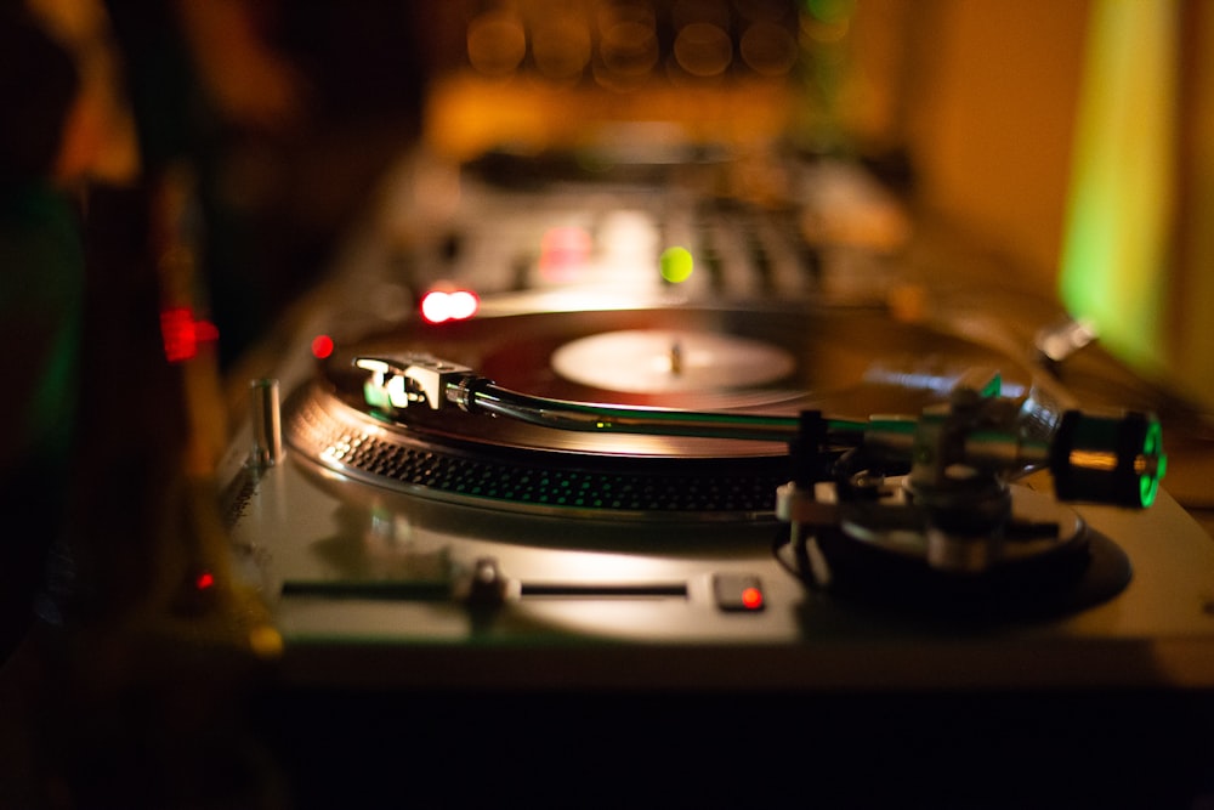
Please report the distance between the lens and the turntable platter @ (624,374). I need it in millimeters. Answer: Roughly 779 mm
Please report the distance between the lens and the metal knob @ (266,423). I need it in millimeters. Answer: Roughly 721 mm
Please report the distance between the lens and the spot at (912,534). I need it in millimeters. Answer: Roughly 587 mm
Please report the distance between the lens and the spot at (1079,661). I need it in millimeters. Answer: Roughly 568 mm
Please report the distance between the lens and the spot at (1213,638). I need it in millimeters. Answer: Roughly 572 mm
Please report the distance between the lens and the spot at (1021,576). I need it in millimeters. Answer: Roughly 580 mm
